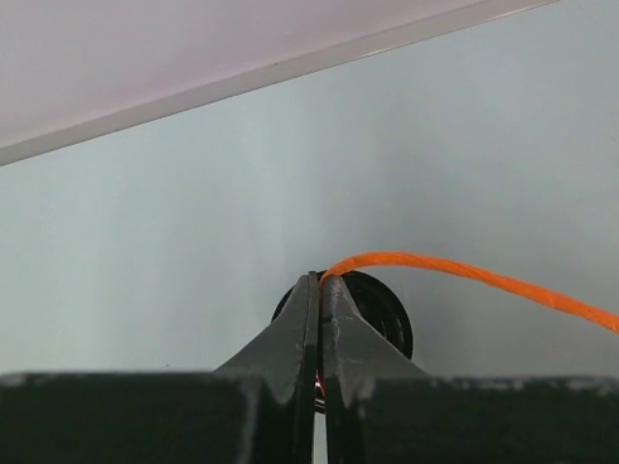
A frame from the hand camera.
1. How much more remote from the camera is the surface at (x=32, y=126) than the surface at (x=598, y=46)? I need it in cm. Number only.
13.1
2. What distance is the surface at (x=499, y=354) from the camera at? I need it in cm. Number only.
34.9
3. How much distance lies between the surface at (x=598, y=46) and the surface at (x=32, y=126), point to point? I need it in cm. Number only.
54.7
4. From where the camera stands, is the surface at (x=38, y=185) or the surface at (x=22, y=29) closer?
surface at (x=22, y=29)
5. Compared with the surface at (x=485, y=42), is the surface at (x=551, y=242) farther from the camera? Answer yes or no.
No
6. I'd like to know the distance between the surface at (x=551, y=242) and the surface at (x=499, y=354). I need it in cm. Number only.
9.2
